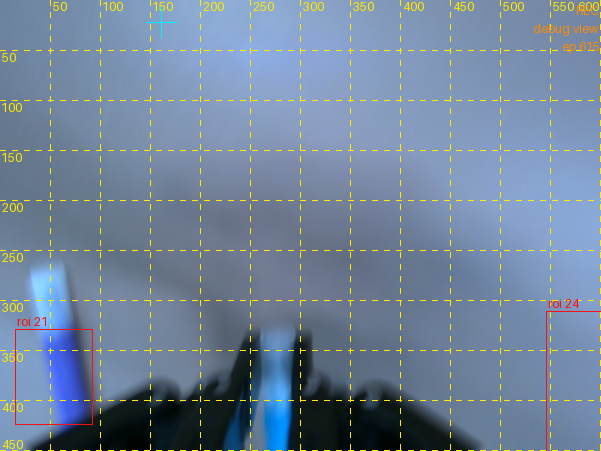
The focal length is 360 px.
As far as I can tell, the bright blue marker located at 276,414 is 150 millimeters from the camera.
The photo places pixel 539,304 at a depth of 197 millimeters.
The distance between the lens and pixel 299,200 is 182 millimeters.
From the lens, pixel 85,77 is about 167 millimeters away.
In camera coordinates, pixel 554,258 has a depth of 189 millimeters.
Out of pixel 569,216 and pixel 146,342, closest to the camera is pixel 569,216.
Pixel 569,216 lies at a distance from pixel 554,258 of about 23 millimeters.
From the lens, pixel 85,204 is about 186 millimeters away.
